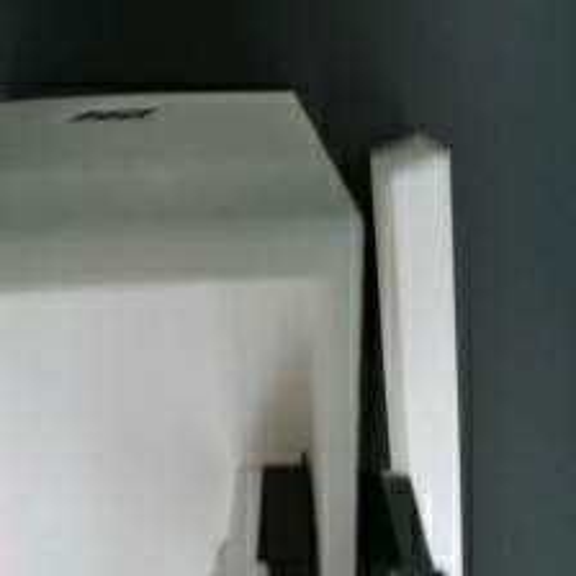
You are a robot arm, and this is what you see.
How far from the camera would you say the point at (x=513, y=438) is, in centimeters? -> about 19.8 centimeters
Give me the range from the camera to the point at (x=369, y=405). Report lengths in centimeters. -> about 18.9 centimeters
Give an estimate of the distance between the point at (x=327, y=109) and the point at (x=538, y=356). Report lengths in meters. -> about 0.120 meters
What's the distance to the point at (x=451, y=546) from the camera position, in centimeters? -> about 17.0 centimeters
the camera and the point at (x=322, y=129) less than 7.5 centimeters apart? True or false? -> false
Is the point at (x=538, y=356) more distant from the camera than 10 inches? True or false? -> false
